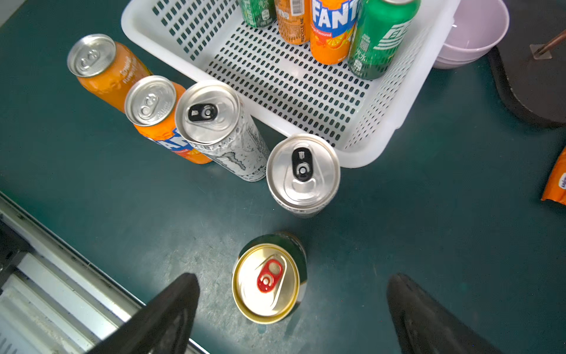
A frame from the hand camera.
[request] please estimate depth for the surface at (429, 101)
[reply] 31.8 cm
[request] Camera-to-surface at (354, 230) range?
[reply] 27.4 cm
[request] Let me check the distance from the surface at (494, 31) to the surface at (429, 101).
[reply] 10.8 cm
[request] The surface at (120, 185) and the surface at (429, 63): which is further from the camera?
[reply] The surface at (120, 185)
[request] In this picture, how far from the camera is the surface at (218, 304)?
[reply] 25.9 cm
[request] Let me know the depth of the surface at (70, 293).
[reply] 26.7 cm
[request] Estimate the distance between the camera and the surface at (494, 31).
[reply] 27.6 cm
